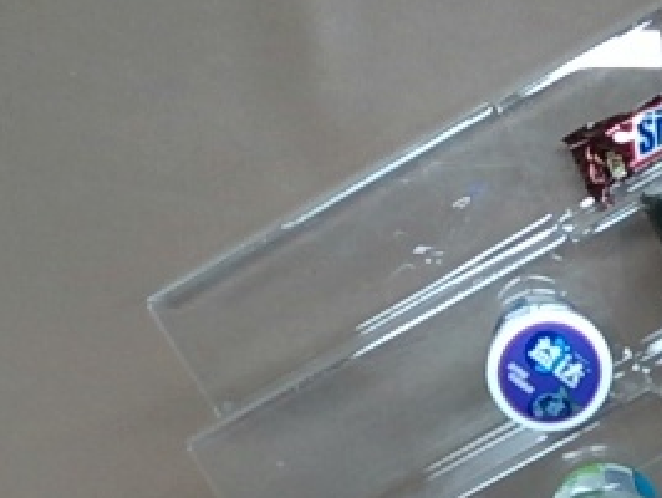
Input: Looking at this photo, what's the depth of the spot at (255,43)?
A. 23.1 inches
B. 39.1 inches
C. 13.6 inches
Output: A
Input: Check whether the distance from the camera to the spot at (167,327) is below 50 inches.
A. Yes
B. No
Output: A
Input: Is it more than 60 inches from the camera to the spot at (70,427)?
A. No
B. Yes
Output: A
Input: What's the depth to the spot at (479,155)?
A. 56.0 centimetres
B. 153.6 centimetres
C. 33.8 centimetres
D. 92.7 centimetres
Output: A
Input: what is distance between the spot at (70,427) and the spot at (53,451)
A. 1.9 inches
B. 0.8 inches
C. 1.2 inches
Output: B
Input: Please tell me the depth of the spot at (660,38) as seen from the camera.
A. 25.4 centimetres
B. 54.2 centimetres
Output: B
